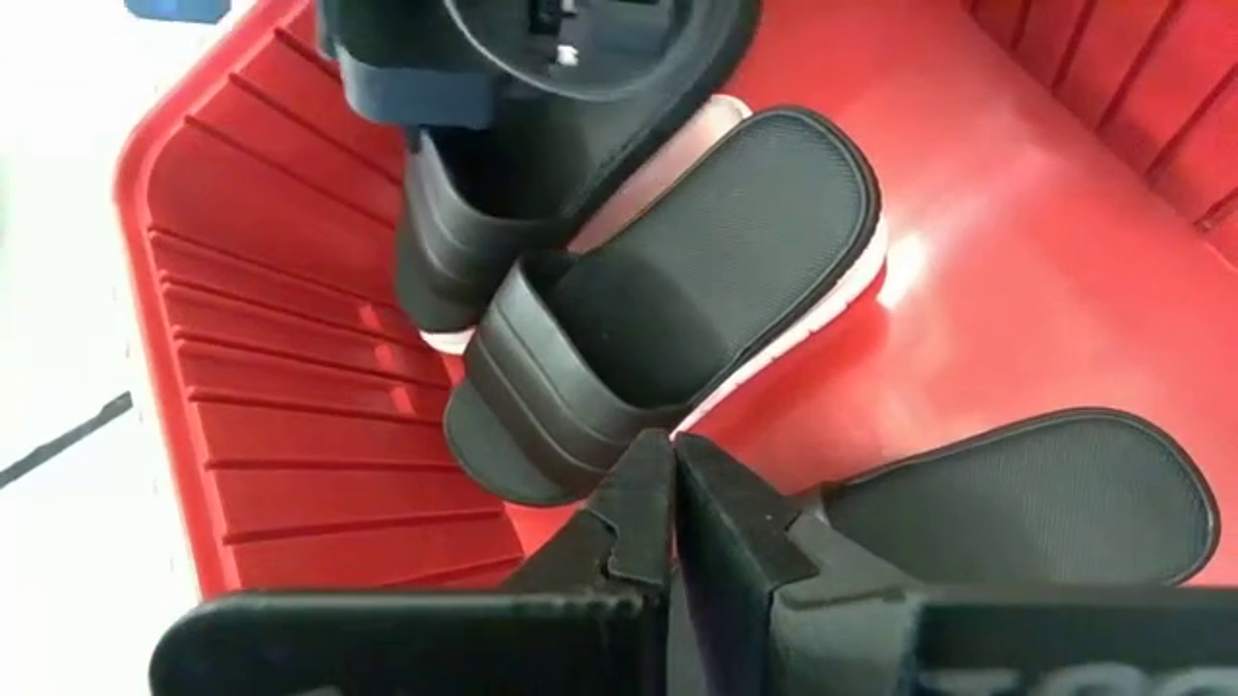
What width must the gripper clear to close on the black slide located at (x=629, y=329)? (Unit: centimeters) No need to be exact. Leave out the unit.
9
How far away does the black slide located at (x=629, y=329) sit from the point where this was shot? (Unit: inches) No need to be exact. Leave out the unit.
12
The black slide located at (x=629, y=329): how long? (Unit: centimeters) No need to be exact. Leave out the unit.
24
